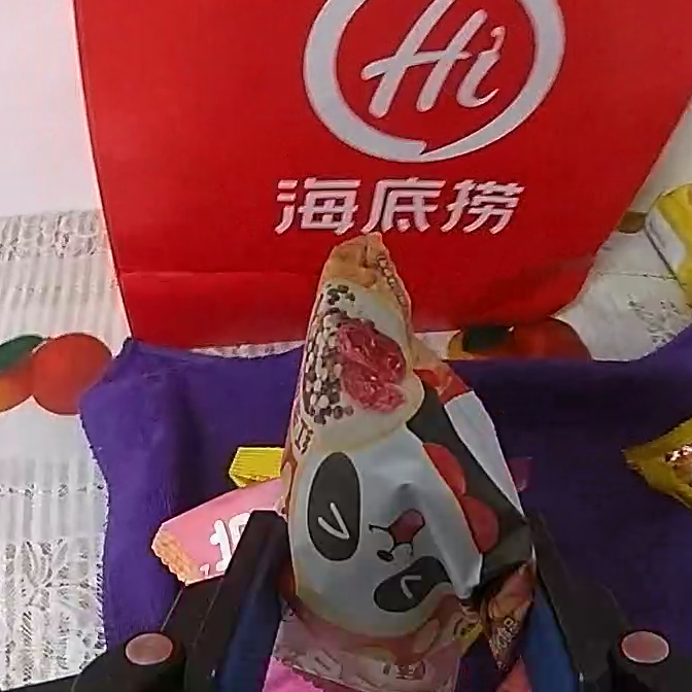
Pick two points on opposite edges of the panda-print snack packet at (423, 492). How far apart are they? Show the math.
Real size ≈ 3.7 cm
Edge pixels: (286, 487), (518, 497)
Size in the image = √((518 − 286)² + (497 − 487)²) = 232 px
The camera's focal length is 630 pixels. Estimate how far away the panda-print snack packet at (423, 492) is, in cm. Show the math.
Depth = focal length × real size ÷ size in the image = 630 × 3.7 ÷ 232 = 10.0 cm
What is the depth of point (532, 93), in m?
0.201
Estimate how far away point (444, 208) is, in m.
0.241
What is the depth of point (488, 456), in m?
0.101
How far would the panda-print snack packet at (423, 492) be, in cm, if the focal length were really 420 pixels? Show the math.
Depth = focal length × real size ÷ size in the image = 420 × 3.7 ÷ 232 = 6.7 cm
